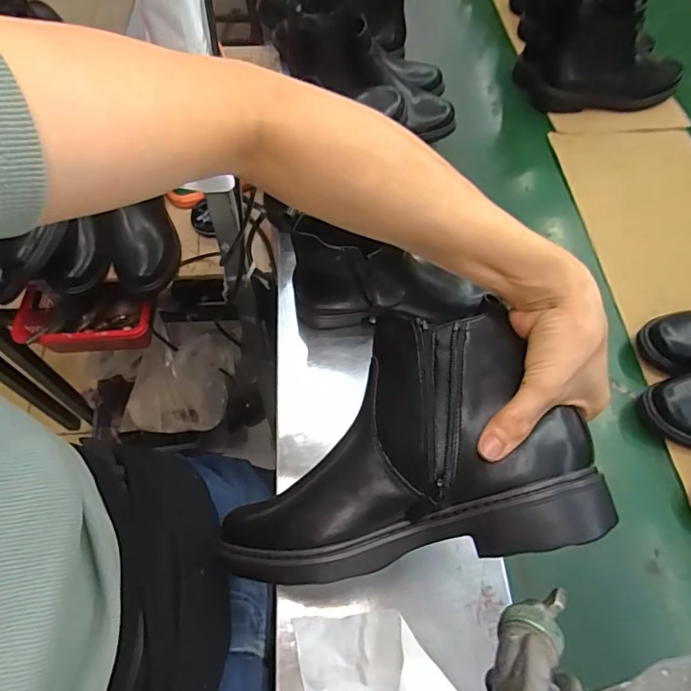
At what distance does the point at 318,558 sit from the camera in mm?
314

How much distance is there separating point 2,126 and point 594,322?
0.978 ft

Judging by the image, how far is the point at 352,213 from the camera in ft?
0.951

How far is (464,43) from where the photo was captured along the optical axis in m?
1.126

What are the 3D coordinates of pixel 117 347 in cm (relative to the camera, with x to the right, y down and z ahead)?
(-37.6, 0.4, 79.9)

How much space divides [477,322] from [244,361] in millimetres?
919

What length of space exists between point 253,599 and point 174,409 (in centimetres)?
68.6

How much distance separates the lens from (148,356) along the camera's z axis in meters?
0.992

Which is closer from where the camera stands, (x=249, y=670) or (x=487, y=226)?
(x=487, y=226)

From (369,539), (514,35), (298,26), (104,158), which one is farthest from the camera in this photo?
(514,35)

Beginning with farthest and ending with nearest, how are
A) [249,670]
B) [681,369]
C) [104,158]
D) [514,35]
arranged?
[514,35] > [681,369] > [249,670] > [104,158]

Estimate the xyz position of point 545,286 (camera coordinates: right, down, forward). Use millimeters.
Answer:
(120, -35, 297)

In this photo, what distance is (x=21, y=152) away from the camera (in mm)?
168

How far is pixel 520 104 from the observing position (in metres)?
0.924

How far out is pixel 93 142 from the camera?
0.650 feet

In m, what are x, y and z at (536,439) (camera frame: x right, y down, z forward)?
(0.120, 0.059, 0.313)

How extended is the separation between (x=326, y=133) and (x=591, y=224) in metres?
0.702

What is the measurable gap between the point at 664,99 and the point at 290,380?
0.832 m

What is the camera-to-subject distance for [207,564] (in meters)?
0.363

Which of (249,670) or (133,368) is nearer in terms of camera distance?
(249,670)

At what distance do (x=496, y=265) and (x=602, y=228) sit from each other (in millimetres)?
628

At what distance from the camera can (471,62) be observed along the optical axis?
3.584ft

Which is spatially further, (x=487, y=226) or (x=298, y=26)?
(x=298, y=26)
